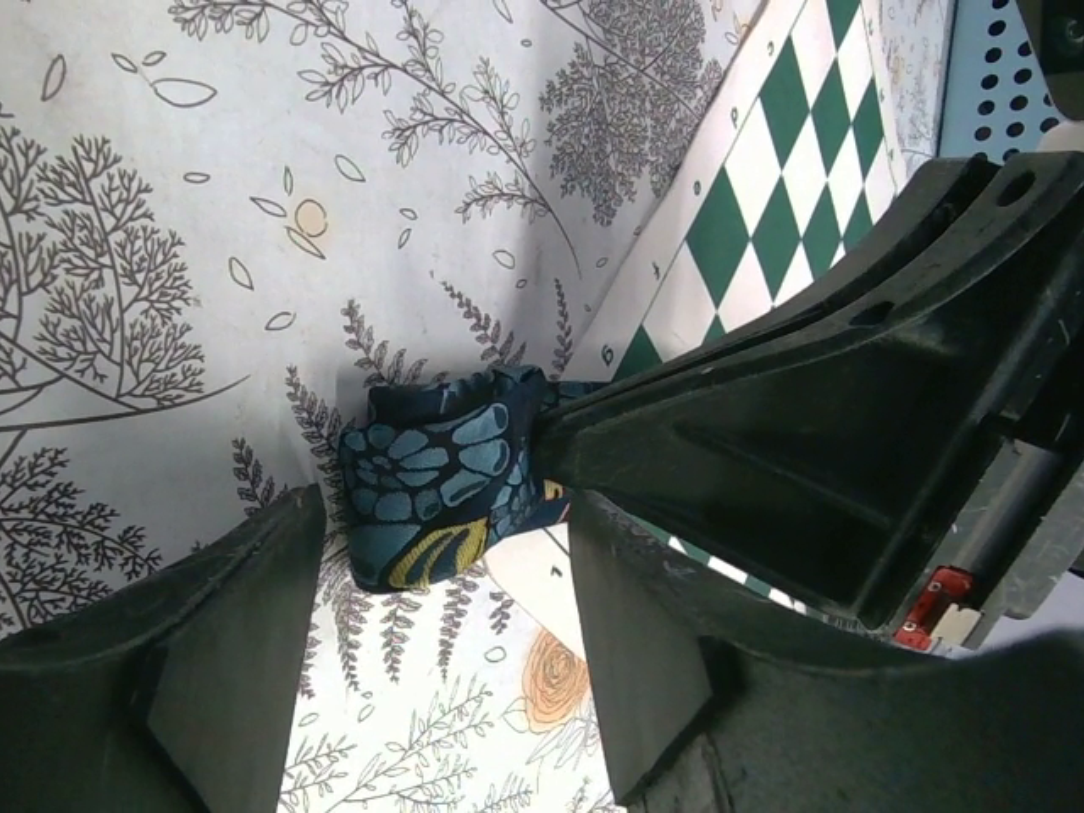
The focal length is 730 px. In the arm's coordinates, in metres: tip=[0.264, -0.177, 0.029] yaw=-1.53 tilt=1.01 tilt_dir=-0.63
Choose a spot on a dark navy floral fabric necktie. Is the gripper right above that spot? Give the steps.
Dark navy floral fabric necktie: at (446, 492)
Where the gripper would land: (436, 505)
Offset right in the image: about 0.001 m
Offset up in the image: about 0.003 m
Image right, in the arm's axes = (cos(yaw), sin(yaw)) = (cos(-1.53), sin(-1.53)) = (0.041, -0.999)
Image up, in the arm's axes = (-sin(yaw), cos(yaw)) = (0.999, 0.041)
Move = offset right * image right + offset up * image up = 0.001 * (0.041, -0.999) + 0.003 * (0.999, 0.041) = (0.003, -0.001) m
New position = tip + move = (0.264, -0.177) + (0.003, -0.001) = (0.267, -0.178) m
Length of the move = sqrt(0.003^2 + (-0.001)^2) = 0.003 m
Lined up (within 0.02 m)? 0.003 < 0.02, so yes
